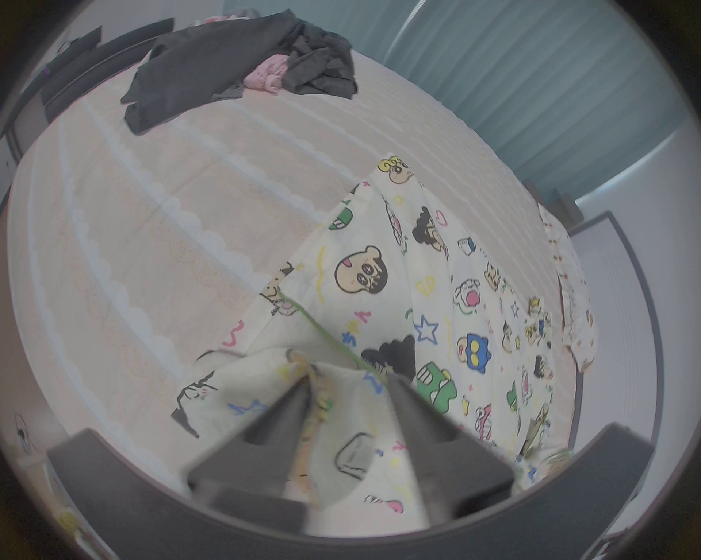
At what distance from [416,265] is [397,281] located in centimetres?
3.0

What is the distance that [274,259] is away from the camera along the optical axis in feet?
0.45

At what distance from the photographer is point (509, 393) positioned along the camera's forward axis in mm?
180

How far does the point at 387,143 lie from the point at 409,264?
0.735 ft

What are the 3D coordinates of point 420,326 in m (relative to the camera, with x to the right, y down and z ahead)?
(0.061, 0.040, 0.154)

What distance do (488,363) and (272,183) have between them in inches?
11.88

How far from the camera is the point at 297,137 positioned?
0.630 feet

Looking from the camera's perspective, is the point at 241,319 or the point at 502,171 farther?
the point at 502,171

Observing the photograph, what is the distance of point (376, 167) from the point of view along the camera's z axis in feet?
0.68

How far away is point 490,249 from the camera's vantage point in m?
0.28

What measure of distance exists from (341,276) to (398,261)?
0.06 m

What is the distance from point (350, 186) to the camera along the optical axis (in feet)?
0.63

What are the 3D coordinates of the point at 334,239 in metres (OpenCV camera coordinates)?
(-0.012, -0.033, 0.151)

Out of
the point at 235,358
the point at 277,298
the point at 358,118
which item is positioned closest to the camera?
the point at 235,358

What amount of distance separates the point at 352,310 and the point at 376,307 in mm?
20

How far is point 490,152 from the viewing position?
2.200 ft

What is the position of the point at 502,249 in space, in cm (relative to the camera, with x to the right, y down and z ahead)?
(29.5, -5.8, 30.1)

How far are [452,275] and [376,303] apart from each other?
11.0 centimetres

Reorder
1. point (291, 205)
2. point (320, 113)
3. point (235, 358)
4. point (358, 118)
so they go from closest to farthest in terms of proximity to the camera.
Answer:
point (235, 358), point (291, 205), point (320, 113), point (358, 118)

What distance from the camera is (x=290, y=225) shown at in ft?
0.49

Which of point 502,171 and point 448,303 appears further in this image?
point 502,171

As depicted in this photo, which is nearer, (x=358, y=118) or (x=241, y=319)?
(x=241, y=319)

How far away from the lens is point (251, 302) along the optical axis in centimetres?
11.9
